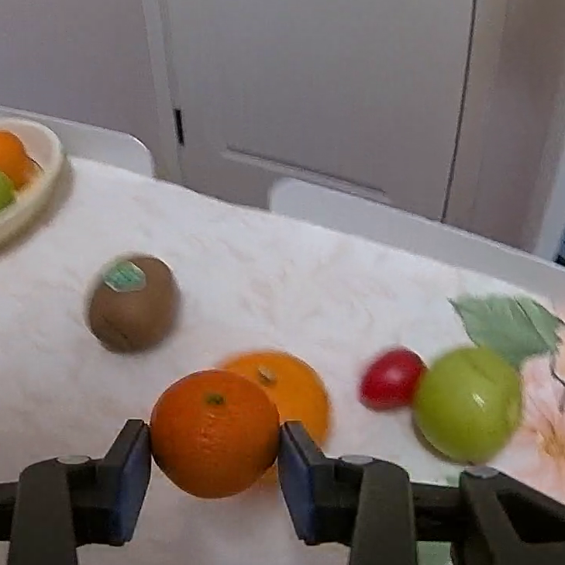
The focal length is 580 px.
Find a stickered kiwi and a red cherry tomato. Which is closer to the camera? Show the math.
Stickered kiwi: pixel (133, 304), depth ≈ 30.5 cm
Red cherry tomato: pixel (391, 377), depth ≈ 26.9 cm
Depths: 26.9 < 30.5
Closer to the camera: red cherry tomato
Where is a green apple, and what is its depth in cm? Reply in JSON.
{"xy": [468, 404], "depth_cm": 23.2}
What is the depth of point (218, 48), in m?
1.342
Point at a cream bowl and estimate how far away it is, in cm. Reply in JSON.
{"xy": [40, 194], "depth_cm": 40.1}
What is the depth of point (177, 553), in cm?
23.4
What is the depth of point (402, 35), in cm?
106.2
